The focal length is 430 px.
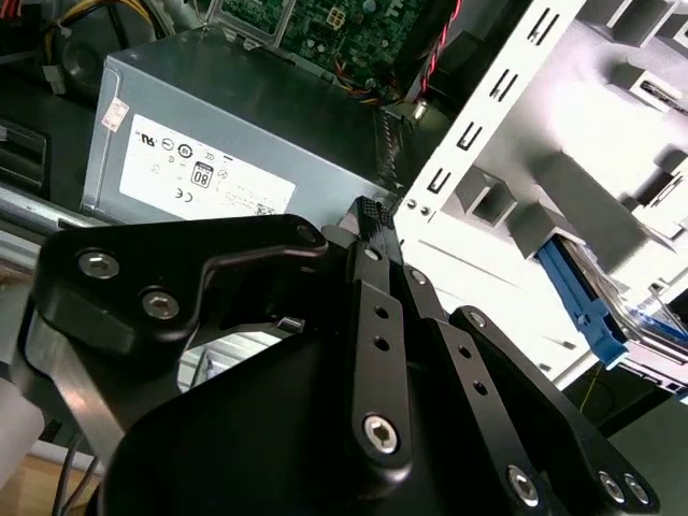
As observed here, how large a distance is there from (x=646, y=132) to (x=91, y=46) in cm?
42.9

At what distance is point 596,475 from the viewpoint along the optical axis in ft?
0.259

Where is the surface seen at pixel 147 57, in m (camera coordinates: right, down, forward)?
(-0.089, -0.091, 0.192)

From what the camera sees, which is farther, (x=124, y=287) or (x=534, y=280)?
(x=534, y=280)

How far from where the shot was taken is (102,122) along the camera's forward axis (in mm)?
189

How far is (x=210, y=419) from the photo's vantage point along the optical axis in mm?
62

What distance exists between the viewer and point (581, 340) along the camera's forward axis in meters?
0.460

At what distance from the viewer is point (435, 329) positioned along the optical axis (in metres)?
0.101

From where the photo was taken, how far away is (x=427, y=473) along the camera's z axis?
70mm

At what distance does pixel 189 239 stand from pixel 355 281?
0.040 meters

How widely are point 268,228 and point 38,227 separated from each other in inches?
6.62

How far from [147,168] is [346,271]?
5.29 inches

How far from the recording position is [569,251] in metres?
0.328

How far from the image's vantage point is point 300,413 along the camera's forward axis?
0.232ft

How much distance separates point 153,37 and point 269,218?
10.70 inches

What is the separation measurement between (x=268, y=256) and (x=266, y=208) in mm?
113

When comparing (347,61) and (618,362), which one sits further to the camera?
(347,61)

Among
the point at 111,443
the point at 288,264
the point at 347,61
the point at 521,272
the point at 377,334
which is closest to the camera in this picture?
the point at 111,443

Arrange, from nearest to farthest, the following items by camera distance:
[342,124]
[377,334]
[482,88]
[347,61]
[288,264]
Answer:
[377,334] < [288,264] < [482,88] < [342,124] < [347,61]

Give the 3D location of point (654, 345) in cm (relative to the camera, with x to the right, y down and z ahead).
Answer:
(19.4, 5.6, 26.2)

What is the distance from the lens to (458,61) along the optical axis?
173 mm

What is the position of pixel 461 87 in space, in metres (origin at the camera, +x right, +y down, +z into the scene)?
(0.049, -0.070, 0.176)

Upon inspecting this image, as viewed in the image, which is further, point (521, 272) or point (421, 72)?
point (521, 272)
